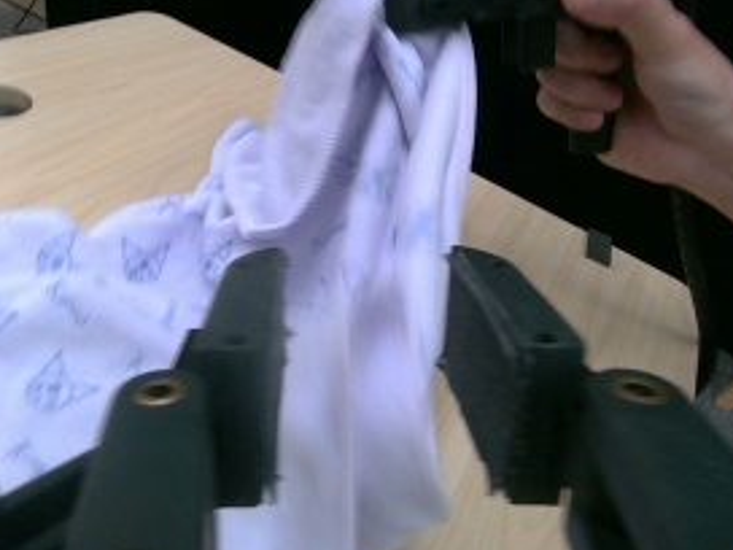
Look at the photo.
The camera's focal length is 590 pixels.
Quick one: depth of the point at <55, 155>? Give it in mm. Reply in plain English.
Answer: It's roughly 383 mm from the lens.
Can you tell if the point at <564, 268> is more than 1000 mm away from the camera? Answer yes or no.
Answer: no
The point at <22, 152> is less than 500 mm from camera, true? Answer yes or no.
Answer: yes
Is the point at <583, 171> nearer than 1900 mm to the camera or not? Answer yes or no.
Answer: yes
Guess how far the point at <656, 227> is from the lens. Give it in mm. Reply in plain English.
Answer: It's 1091 mm away.
Which of the two, the point at <615, 456> or the point at <4, 146>, is further from the camera? Reply in plain English.
Answer: I'd go with the point at <4, 146>.
